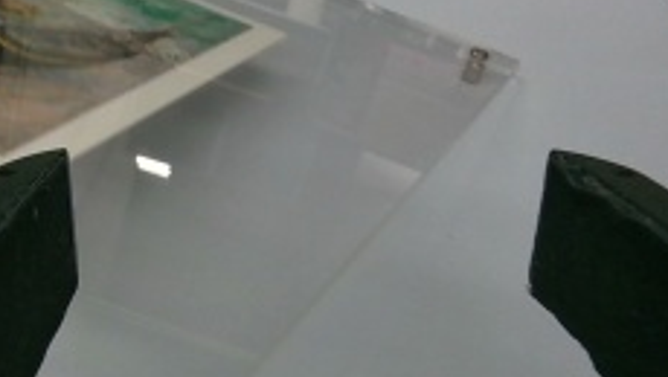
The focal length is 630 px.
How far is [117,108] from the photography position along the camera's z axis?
181mm

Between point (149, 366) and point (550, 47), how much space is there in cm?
21.5

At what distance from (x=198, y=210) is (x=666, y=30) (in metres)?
0.232

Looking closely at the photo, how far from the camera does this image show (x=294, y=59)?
0.266 metres

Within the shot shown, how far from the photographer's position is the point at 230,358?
177mm

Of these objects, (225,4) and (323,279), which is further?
(225,4)

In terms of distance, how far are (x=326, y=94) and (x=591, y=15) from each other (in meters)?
0.140

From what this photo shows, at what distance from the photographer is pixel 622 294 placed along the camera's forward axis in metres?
0.086

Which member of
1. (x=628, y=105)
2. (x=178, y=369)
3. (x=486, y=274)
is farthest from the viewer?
(x=628, y=105)

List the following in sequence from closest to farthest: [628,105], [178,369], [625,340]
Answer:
1. [625,340]
2. [178,369]
3. [628,105]

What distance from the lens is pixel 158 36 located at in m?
0.223

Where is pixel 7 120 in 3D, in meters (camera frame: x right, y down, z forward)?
(-0.090, -0.019, 0.163)

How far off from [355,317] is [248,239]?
0.139 ft

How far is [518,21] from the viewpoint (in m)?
0.298

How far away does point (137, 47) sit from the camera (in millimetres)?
212

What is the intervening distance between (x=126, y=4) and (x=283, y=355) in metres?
0.150

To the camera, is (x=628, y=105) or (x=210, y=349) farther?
(x=628, y=105)

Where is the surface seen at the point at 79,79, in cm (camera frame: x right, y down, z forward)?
(-8.0, -3.4, 18.8)

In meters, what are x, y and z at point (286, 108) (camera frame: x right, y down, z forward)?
(-0.019, -0.031, 0.246)

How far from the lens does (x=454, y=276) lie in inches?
7.99

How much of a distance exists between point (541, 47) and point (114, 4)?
0.183m

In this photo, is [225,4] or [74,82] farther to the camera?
[225,4]

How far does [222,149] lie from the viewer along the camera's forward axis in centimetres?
22.8
